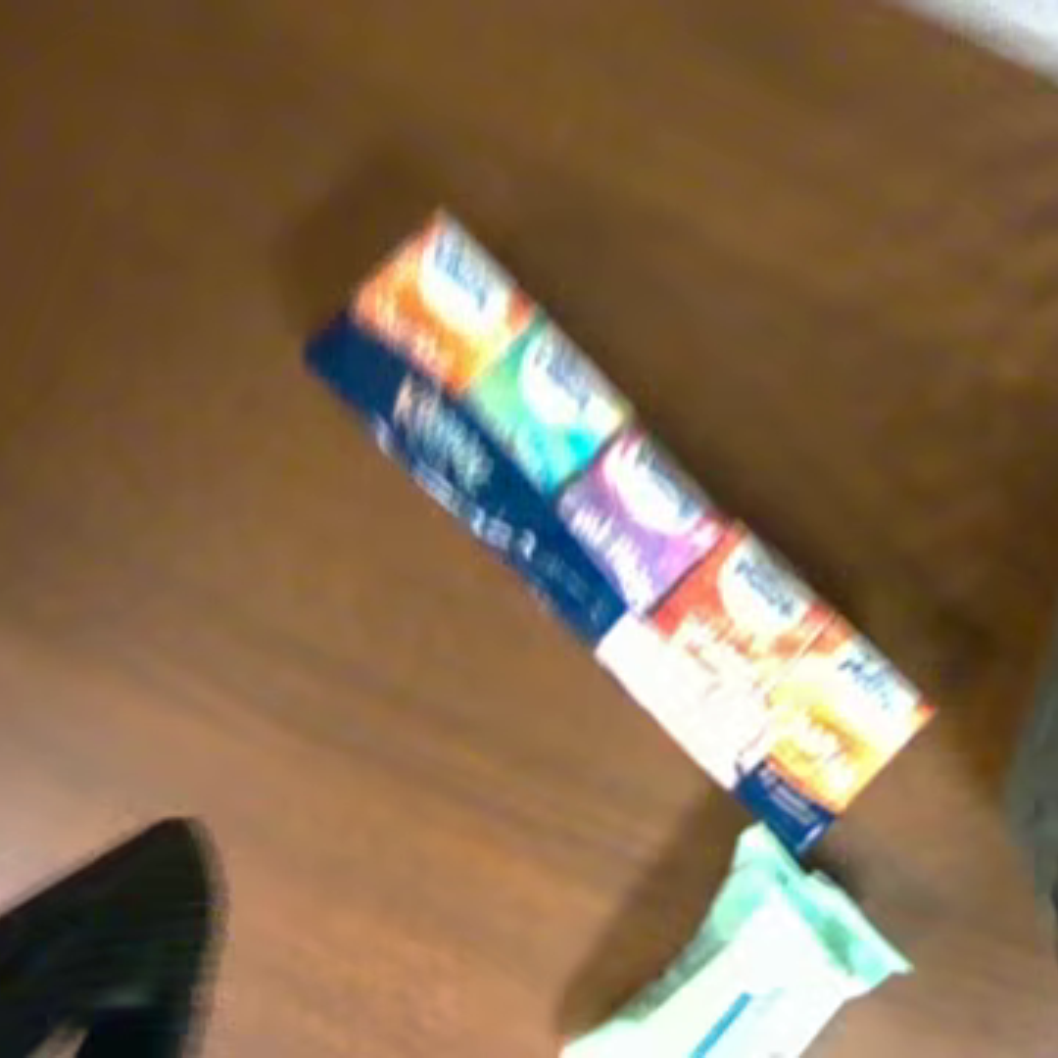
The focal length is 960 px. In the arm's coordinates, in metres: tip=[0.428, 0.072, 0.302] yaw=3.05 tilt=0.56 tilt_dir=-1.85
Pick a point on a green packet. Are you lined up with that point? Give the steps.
Green packet: pixel (786, 953)
Where the gripper would land: (571, 678)
Error right in the picture ≈ 0.083 m
Error up in the picture ≈ -0.104 m
Picture right, in the arm's axes = (cos(yaw), sin(yaw)) = (cos(3.05), sin(3.05)) = (-0.996, 0.091)
Picture up, in the arm's axes = (-sin(yaw), cos(yaw)) = (-0.091, -0.996)
Move = error right × picture right + error up × picture up = 0.083 × (-0.996, 0.091) + (-0.104) × (-0.091, -0.996) = (-0.073, 0.111) m
New position = tip + move = (0.428, 0.072) + (-0.073, 0.111) = (0.355, 0.183) m
Distance to move = √((-0.073)² + 0.111²) = 0.133 m
Lined up (within 0.02 m)? 0.133 ≥ 0.02, so no
